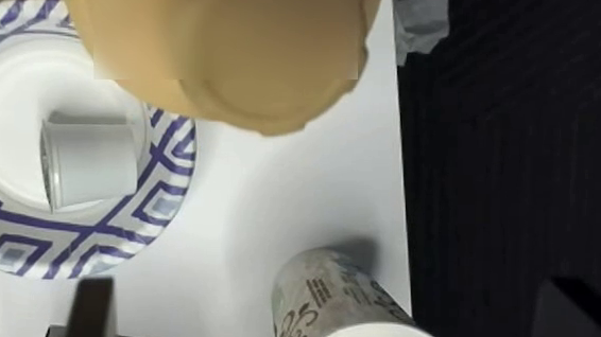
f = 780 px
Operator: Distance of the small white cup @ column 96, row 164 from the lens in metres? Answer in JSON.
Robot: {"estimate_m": 0.383}
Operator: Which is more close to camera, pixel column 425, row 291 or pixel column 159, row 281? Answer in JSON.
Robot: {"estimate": "pixel column 159, row 281"}
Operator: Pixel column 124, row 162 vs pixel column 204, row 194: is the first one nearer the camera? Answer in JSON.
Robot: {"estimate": true}
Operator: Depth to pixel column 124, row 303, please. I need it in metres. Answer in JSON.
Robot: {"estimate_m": 0.458}
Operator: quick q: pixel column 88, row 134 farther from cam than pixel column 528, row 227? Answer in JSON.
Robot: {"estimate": false}
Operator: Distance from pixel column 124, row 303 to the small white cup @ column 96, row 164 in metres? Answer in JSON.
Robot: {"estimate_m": 0.113}
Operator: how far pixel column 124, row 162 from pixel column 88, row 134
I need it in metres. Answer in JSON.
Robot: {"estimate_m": 0.024}
